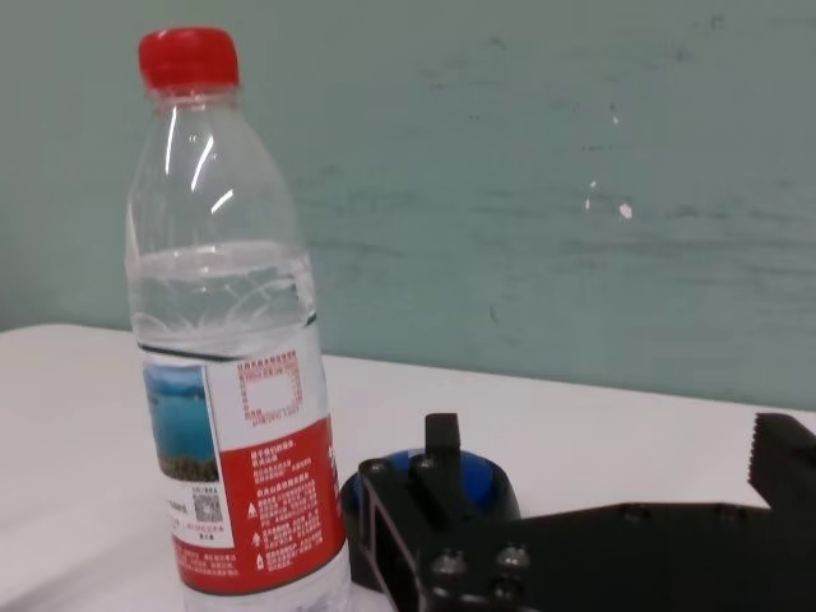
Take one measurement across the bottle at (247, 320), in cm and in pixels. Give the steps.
Real span ≈ 6.0 cm
Edges: (135, 335), (314, 312)
Apparent span = √((314 - 135)² + (335 - 312)²) = 180 px
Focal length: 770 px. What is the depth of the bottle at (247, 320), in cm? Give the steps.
Depth = focal length · real span / apparent span = 770 · 6.0 / 180 = 25.7 cm
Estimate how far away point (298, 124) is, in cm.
64.5
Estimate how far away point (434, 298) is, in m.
0.613
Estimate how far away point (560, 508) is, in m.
0.386
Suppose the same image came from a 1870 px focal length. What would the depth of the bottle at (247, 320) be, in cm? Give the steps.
Depth = focal length · real span / apparent span = 1870 · 6.0 / 180 = 62.3 cm
